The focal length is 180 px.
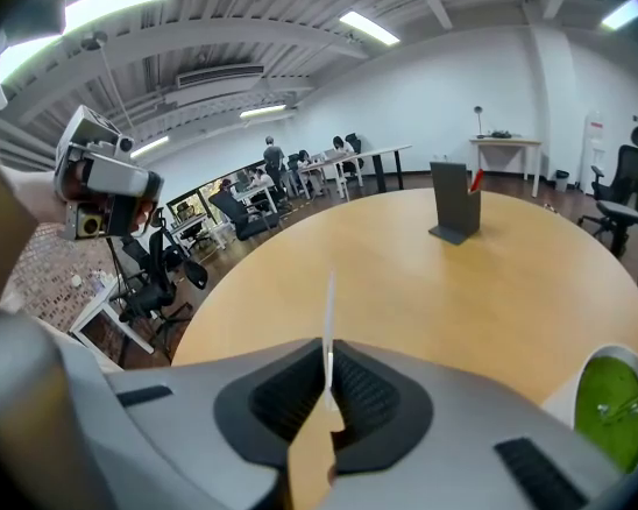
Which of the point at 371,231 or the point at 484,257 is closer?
the point at 484,257

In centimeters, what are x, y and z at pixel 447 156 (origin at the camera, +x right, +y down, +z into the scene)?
(242.6, -186.1, 256.0)

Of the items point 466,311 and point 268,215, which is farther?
point 268,215

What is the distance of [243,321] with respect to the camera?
33.1cm

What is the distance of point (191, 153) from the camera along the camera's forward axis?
3.727 metres

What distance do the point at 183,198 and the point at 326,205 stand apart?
3.987m

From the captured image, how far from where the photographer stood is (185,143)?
325.5cm

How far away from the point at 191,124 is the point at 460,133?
19.515ft

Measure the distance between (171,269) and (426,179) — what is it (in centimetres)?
560.3

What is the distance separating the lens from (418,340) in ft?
0.633

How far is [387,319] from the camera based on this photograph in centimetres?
23.6

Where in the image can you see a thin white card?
(330, 309)

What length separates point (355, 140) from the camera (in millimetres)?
3603

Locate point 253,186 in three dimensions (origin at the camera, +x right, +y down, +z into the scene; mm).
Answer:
(-1372, -1399, 3382)

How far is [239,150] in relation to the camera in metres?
4.493

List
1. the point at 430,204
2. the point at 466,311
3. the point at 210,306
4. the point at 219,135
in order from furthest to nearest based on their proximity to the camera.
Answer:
the point at 219,135, the point at 430,204, the point at 210,306, the point at 466,311

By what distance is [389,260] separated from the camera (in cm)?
33.9

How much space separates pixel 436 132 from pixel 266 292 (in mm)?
3872
